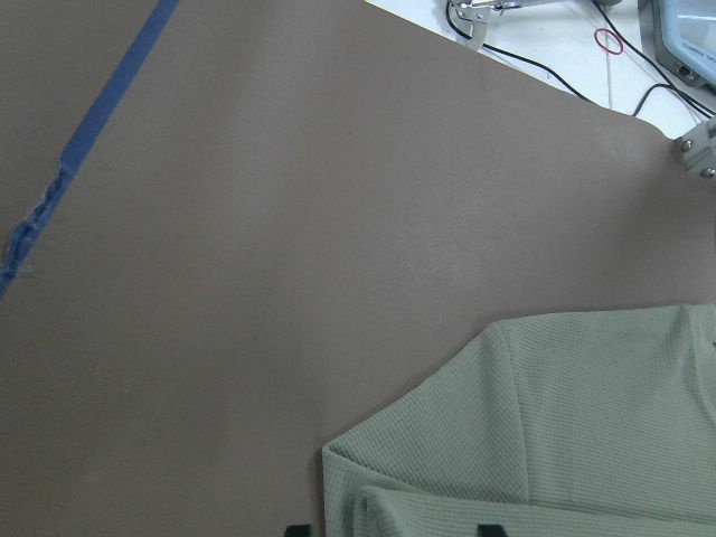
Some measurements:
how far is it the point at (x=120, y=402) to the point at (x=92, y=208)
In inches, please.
3.5 inches
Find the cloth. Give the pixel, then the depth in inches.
(x=561, y=436), 10.2 inches
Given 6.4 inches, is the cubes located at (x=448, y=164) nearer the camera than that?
cubes not found
